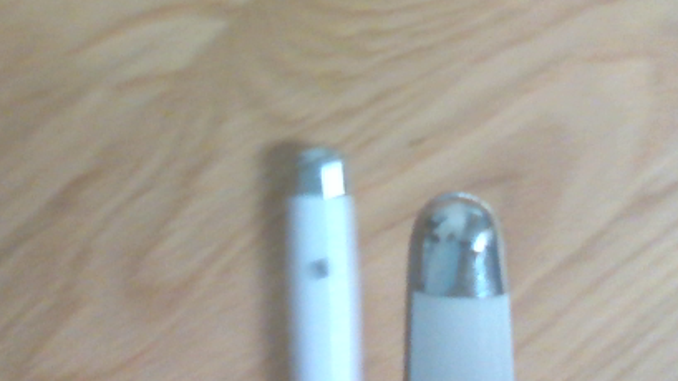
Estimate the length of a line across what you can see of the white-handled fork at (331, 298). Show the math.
True size ≈ 1.9 cm
Edges: (287, 300), (360, 298)
Size in pixels = √((360 - 287)² + (300 - 298)²) = 73 px
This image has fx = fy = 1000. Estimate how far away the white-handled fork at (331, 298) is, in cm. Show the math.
Distance = focal length × true size / size in pixels = 1000 × 1.9 / 73 = 26.0 cm
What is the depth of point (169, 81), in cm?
28.2
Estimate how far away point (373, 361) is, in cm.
27.5
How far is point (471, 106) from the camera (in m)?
0.278
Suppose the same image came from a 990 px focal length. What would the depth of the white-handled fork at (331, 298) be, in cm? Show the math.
Distance = focal length × true size / size in pixels = 990 × 1.9 / 73 = 25.8 cm
